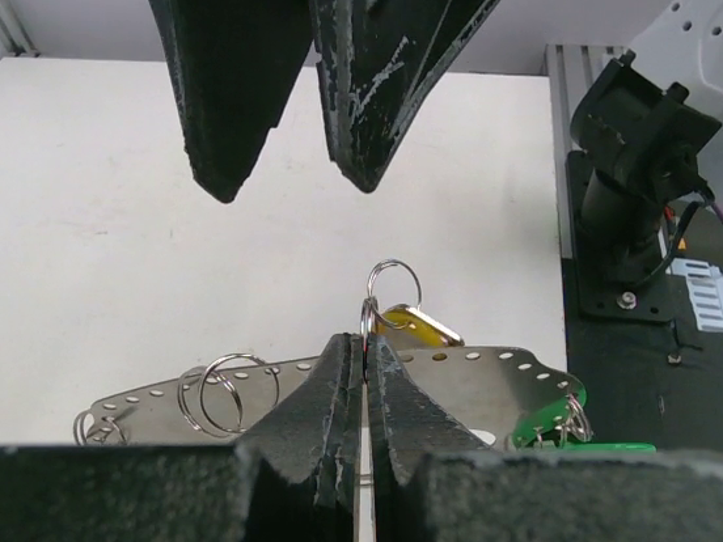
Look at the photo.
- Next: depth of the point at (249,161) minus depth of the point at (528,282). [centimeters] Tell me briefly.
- Close to -29.7 centimeters.
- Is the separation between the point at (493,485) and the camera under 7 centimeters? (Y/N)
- Y
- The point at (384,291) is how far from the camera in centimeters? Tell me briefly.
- Its depth is about 46.6 centimeters.
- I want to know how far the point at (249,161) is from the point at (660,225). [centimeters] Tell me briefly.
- roughly 40.4 centimeters
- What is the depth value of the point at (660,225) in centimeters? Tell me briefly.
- It's about 45.9 centimeters away.
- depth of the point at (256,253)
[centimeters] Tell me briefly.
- Maybe 50.0 centimeters.
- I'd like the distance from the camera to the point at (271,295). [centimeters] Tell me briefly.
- I'd say 47.0 centimeters.
